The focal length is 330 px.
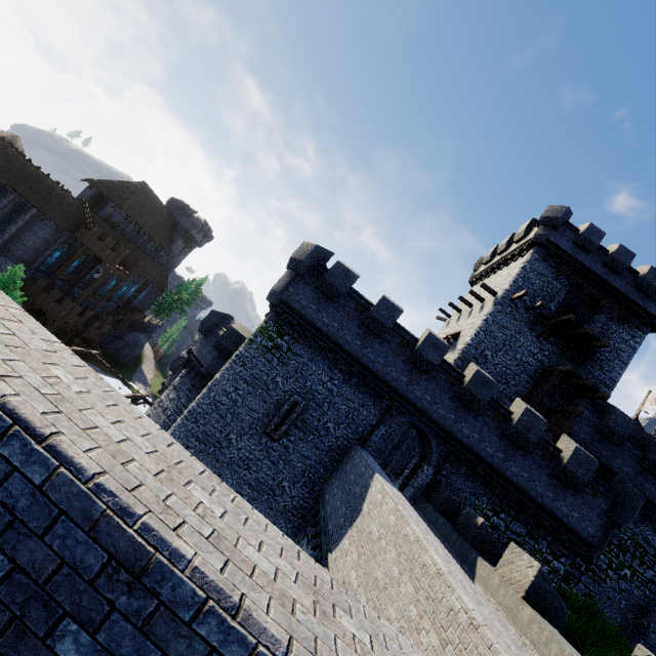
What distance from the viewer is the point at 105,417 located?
1984 mm

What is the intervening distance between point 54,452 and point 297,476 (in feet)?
53.3

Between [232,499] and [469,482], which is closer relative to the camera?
[232,499]

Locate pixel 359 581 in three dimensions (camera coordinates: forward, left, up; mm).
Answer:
(7105, -677, -5496)

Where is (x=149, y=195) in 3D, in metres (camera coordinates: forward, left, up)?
(50.88, 27.74, 20.59)

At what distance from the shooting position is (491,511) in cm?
1638

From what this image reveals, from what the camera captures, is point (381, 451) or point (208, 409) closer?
point (208, 409)

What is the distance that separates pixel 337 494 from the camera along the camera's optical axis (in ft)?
42.1

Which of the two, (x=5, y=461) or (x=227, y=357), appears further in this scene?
(x=227, y=357)

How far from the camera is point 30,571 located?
138 centimetres

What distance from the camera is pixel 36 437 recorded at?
1.49 metres

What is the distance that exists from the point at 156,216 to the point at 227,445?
50017mm

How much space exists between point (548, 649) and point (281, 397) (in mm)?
12585

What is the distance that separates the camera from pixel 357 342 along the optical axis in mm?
17000

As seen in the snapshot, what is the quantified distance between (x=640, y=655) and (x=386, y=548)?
470 cm

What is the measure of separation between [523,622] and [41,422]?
35.7ft

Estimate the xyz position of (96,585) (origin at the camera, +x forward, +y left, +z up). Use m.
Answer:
(1.39, 0.98, -1.09)

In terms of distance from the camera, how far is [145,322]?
202ft

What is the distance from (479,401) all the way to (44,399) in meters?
17.5

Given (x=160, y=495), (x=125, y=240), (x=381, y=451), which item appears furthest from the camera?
(x=125, y=240)

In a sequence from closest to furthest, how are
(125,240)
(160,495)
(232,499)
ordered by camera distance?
(160,495) → (232,499) → (125,240)

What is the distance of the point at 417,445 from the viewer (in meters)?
34.2

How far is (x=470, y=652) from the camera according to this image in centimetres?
389
